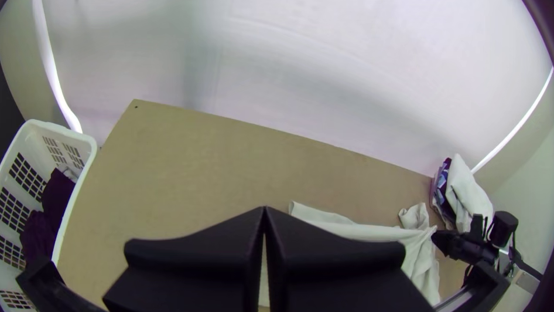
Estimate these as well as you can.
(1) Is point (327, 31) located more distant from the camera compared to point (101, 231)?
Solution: yes
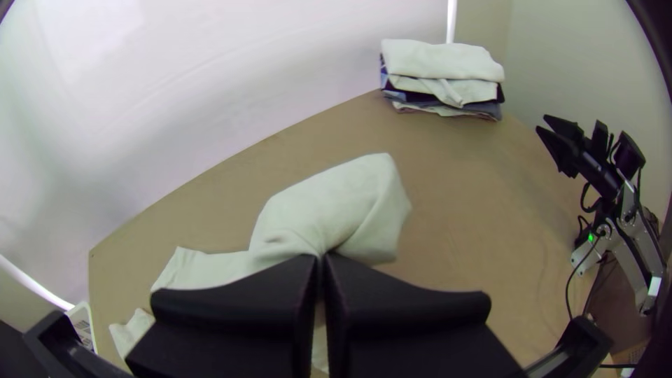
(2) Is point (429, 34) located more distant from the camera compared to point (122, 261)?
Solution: yes
